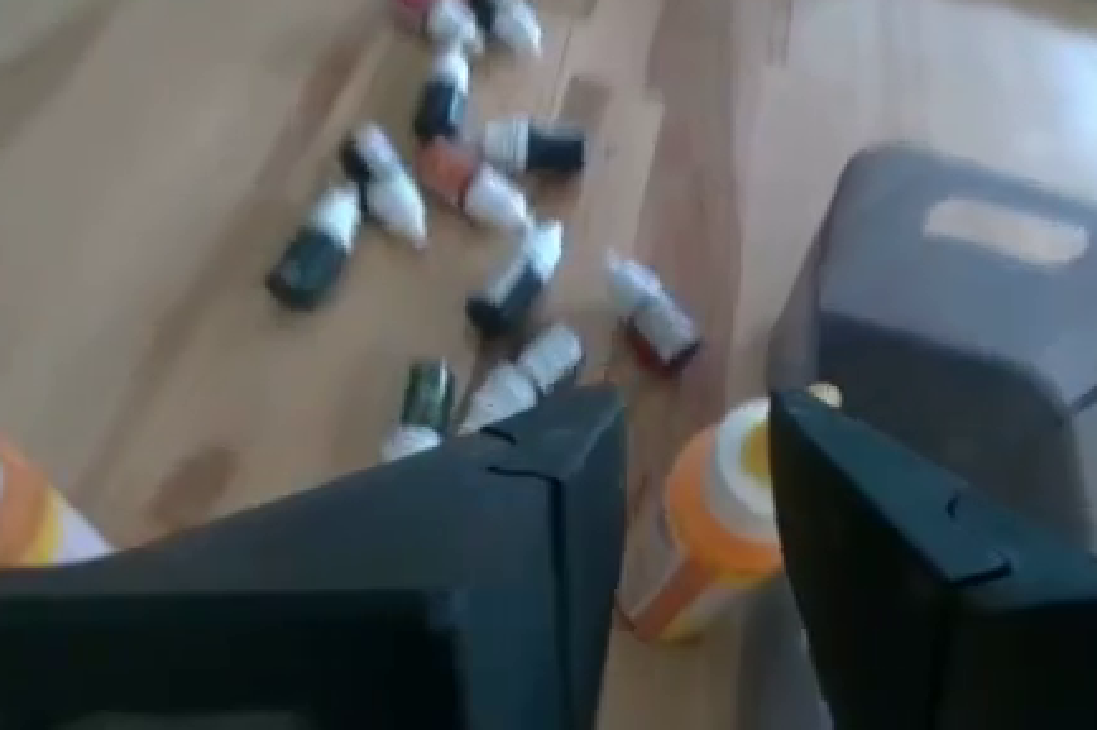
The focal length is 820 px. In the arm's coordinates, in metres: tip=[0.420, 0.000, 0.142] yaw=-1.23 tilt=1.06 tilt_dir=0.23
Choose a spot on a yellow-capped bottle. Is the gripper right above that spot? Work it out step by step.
Yellow-capped bottle: pixel (709, 524)
Spot straight below the gripper: (559, 686)
Offset right in the image ≈ 0.020 m
Offset up in the image ≈ 0.014 m
Image right, in the arm's axes = (cos(yaw), sin(yaw)) = (cos(-1.23), sin(-1.23)) = (0.334, -0.942)
Image up, in the arm's axes = (-sin(yaw), cos(yaw)) = (0.942, 0.334)
Move = offset right × image right + offset up × image up = 0.020 × (0.334, -0.942) + 0.014 × (0.942, 0.334) = (0.020, -0.014) m
Target = tip + move = (0.420, 0.000) + (0.020, -0.014) = (0.440, -0.014) m
Length of the move = √(0.020² + (-0.014)²) = 0.024 m
Lined up (within 0.02 m)? 0.024 ≥ 0.02, so no
